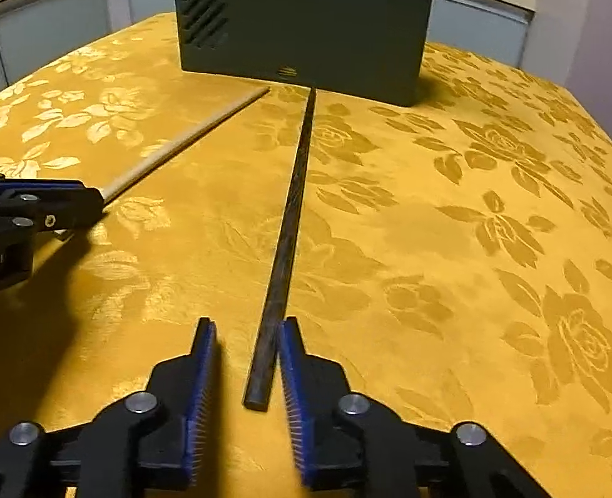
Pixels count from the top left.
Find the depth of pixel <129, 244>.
15.6 cm.
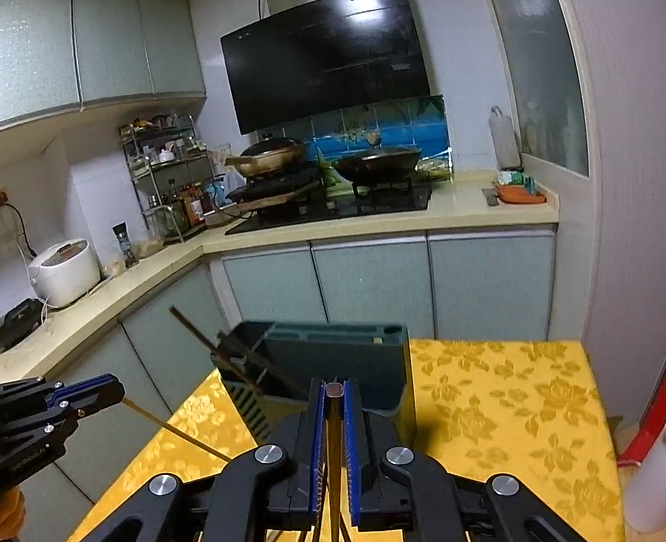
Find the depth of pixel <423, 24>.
111.6 cm.
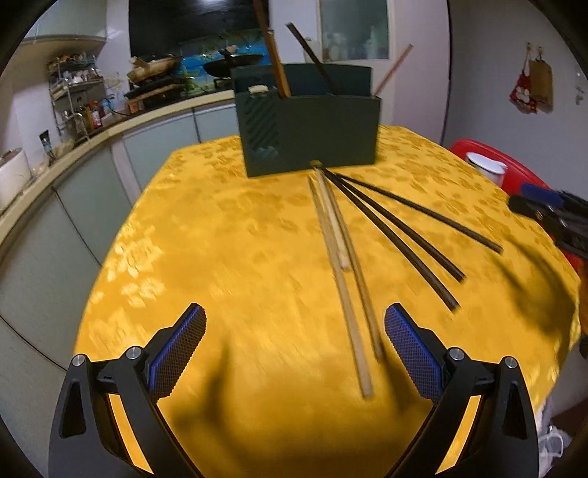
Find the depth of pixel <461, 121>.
145.3 cm.
